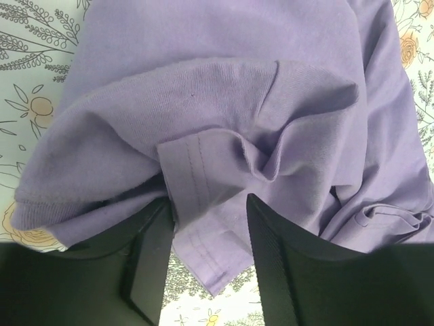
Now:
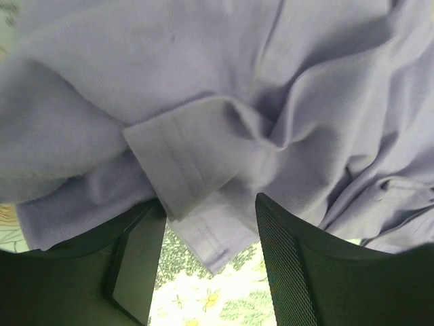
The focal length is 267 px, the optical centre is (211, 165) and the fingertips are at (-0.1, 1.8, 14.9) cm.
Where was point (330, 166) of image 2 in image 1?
[314, 197]
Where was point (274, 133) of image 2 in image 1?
[266, 167]
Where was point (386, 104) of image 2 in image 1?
[367, 140]
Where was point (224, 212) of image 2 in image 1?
[224, 237]
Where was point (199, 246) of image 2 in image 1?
[200, 271]
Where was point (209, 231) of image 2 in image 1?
[210, 256]
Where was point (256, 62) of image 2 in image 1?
[255, 113]
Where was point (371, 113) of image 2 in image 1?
[353, 149]
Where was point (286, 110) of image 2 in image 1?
[277, 150]
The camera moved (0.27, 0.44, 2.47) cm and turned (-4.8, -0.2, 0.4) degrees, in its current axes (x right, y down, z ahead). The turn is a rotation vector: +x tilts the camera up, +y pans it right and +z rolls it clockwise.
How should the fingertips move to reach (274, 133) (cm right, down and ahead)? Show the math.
Match in image 1: (266, 167)
Lens distortion: small
Corrected for the turn = (266, 167) rotated by (4.8, 0.2, -0.4) degrees = (267, 144)
Shift in y = 144 - 133 = 11 px
Pixels from centre = 144 - 165 = -21 px
Depth = (focal length · move down - pixels from centre · move ahead) / shift = (267 · 0.44 - (-21) · 2.47) / 11 = (117.48 - (-51.87)) / 11 = 169.35 / 11 = 15.4 cm
Right of the camera = (x - centre x) · depth / focal length = (274 - 211) · 15.4 / 267 = 3.6 cm
Down from the camera = (y - centre y) · depth / focal length = (133 - 165) · 15.4 / 267 = -1.8 cm
Offset = (right, down, depth) - fingertips = (3.6, -1.8, 15.4) - (-0.1, 1.8, 14.9) = (3.7, -3.6, 0.5) cm
Is that point where the fingertips would close? no
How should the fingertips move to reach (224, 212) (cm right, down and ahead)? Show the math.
Match in image 1: (224, 237)
Lens distortion: small
Corrected for the turn = (224, 237) rotated by (4.8, 0.2, -0.4) degrees = (225, 213)
Shift in x = 225 - 224 = 1 px, too small to triangulate
Depth by eye ≈ 19.7 cm
Right of the camera = (x - centre x) · depth / focal length = (224 - 211) · 19.7 / 267 = 1.0 cm
Down from the camera = (y - centre y) · depth / focal length = (212 - 165) · 19.7 / 267 = 3.5 cm
Offset = (right, down, depth) - fingertips = (1.0, 3.5, 19.7) - (-0.1, 1.8, 14.9) = (1.1, 1.7, 4.8) cm
Is that point where the fingertips would close? no
